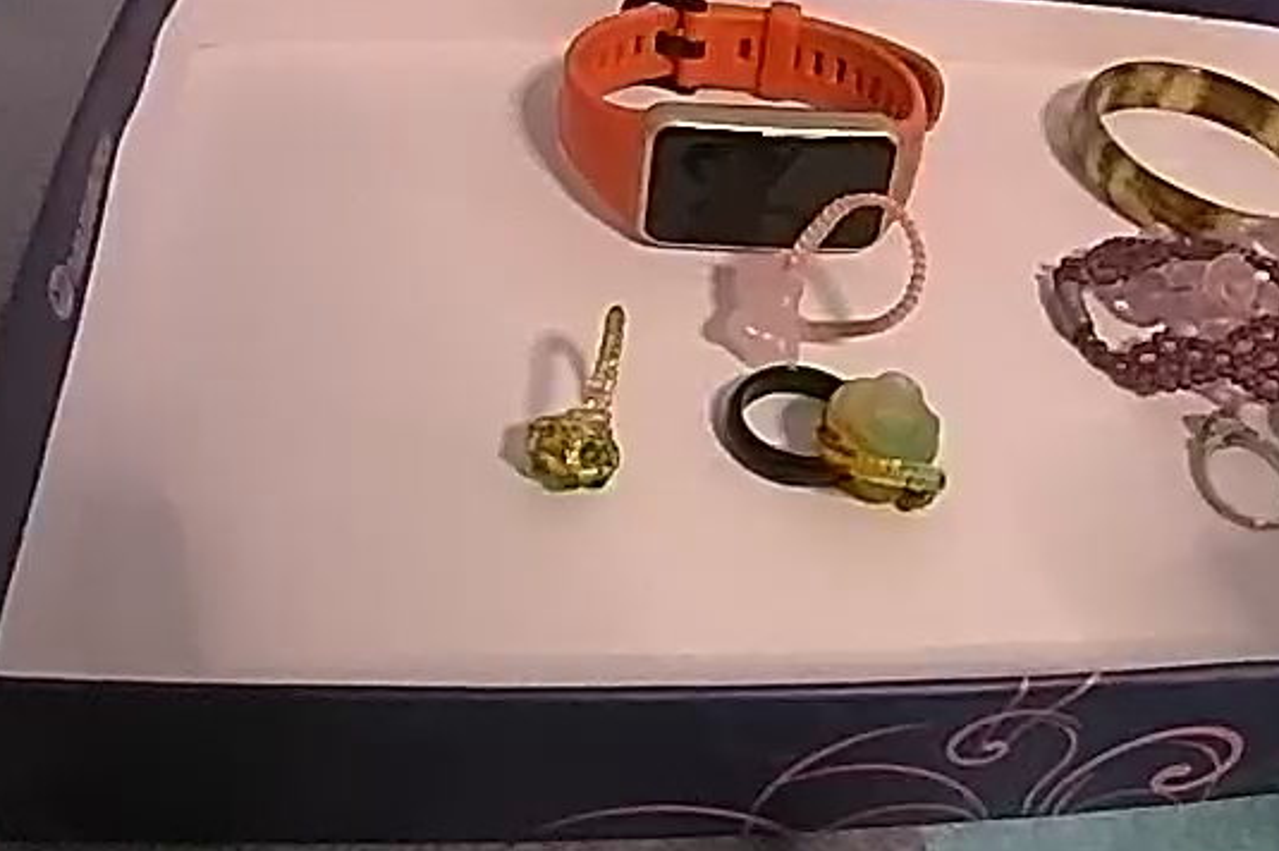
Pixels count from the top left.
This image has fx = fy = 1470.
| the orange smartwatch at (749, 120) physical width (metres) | 0.063 |
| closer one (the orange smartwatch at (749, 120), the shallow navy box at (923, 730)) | shallow navy box |
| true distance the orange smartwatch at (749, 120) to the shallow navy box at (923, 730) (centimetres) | 11.5 |
